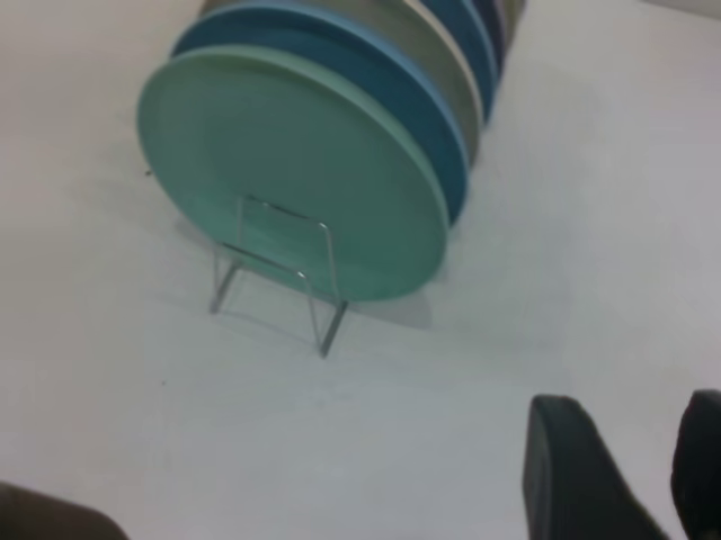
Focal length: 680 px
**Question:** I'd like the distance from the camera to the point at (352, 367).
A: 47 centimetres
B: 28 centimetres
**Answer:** A

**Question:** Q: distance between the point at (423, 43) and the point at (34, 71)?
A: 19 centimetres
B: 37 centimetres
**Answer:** B

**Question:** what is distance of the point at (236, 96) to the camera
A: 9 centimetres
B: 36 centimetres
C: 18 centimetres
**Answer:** B

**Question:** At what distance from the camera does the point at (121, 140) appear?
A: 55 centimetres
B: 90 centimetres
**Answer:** A

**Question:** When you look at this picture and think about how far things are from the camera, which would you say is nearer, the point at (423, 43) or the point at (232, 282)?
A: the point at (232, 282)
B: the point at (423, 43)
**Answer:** B

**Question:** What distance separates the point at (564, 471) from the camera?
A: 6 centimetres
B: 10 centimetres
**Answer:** B

